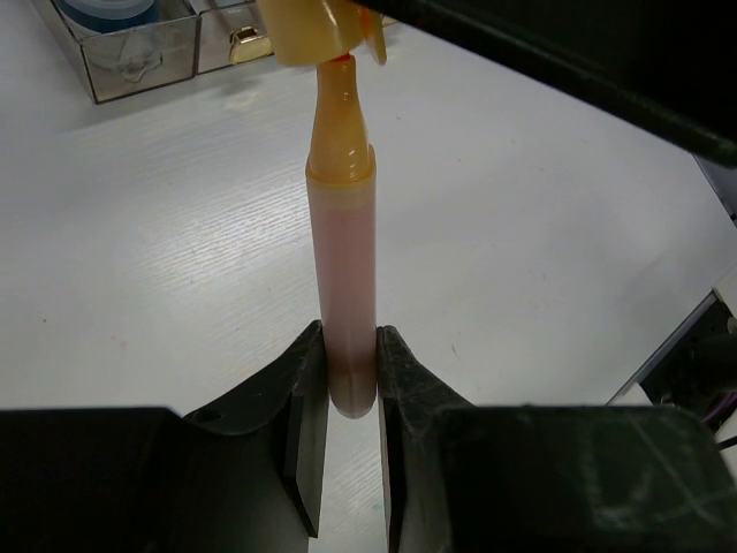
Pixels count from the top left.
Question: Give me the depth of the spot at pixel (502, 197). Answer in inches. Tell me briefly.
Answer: It's about 17.9 inches away.

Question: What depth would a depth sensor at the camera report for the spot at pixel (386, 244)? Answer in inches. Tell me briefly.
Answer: 15.2 inches.

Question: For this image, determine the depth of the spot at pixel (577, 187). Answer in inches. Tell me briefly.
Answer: It's 20.0 inches away.

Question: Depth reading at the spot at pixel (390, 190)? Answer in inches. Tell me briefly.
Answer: I'd estimate 15.9 inches.

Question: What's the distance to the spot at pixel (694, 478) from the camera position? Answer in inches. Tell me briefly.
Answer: Roughly 1.3 inches.

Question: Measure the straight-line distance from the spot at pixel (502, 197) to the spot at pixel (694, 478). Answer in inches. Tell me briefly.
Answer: 17.7 inches

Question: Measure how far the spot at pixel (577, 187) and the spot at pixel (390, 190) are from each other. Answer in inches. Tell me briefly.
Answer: Somewhere around 9.5 inches.

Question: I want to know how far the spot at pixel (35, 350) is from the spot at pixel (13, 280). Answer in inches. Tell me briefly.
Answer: approx 1.8 inches

